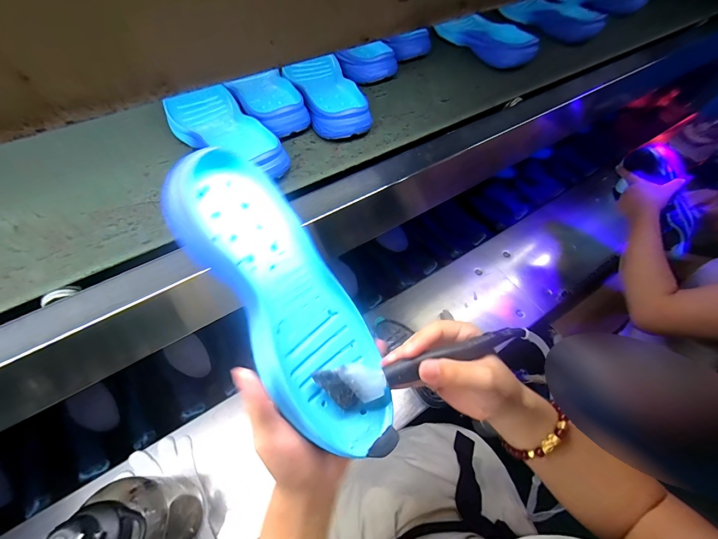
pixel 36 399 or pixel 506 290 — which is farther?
pixel 506 290

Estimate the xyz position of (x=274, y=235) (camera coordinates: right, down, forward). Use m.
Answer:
(-0.070, -0.028, 0.263)

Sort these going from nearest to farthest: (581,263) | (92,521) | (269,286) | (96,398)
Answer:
1. (269,286)
2. (92,521)
3. (96,398)
4. (581,263)

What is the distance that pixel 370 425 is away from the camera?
244 millimetres

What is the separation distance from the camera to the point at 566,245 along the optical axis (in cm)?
95.2

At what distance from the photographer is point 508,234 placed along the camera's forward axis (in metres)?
0.922

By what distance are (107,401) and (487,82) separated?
0.922 metres

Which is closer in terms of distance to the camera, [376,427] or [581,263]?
[376,427]

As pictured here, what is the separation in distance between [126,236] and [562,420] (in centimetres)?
45.8

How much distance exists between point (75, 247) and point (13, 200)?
112 mm

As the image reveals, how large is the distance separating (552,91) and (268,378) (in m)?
0.618

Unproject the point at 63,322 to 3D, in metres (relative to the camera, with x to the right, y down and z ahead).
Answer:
(-0.262, 0.047, 0.282)

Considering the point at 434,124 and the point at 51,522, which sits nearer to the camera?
the point at 434,124

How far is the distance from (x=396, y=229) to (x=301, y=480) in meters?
0.724

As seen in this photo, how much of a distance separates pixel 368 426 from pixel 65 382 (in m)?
0.467

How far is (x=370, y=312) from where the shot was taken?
72.5cm

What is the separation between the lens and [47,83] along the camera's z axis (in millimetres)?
81

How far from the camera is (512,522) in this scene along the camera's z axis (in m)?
0.383

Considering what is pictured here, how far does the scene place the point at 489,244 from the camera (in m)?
0.891

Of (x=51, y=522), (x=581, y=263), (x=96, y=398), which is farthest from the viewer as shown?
(x=581, y=263)

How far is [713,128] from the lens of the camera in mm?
1250

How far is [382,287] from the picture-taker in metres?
0.824

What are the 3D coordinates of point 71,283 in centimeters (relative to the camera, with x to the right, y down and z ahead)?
(-28.2, 1.4, 31.1)
